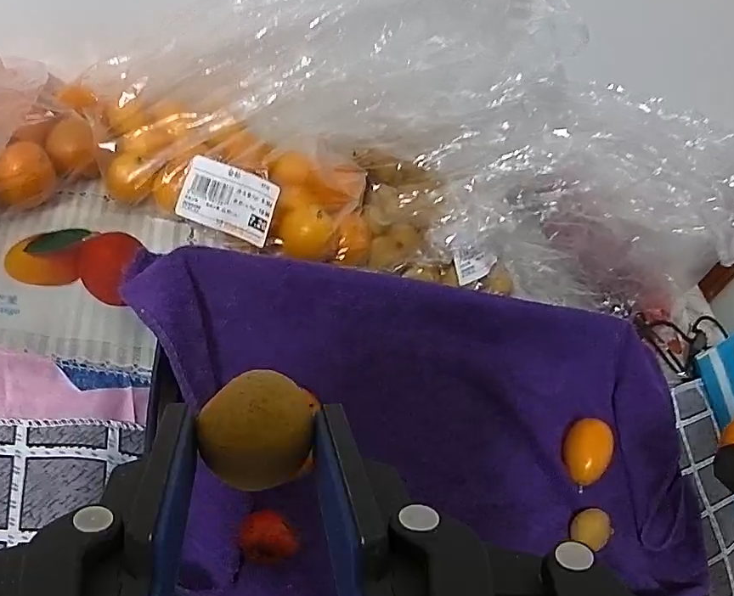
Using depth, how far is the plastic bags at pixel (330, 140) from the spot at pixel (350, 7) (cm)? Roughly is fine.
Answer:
8 cm.
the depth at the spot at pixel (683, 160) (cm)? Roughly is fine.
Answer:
26 cm.
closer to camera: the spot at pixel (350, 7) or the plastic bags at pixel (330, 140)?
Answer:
The spot at pixel (350, 7).
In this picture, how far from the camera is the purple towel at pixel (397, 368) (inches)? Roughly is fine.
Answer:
11 in.
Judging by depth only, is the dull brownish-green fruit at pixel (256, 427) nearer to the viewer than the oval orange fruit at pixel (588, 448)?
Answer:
Yes.
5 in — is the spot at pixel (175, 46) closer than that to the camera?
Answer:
No.
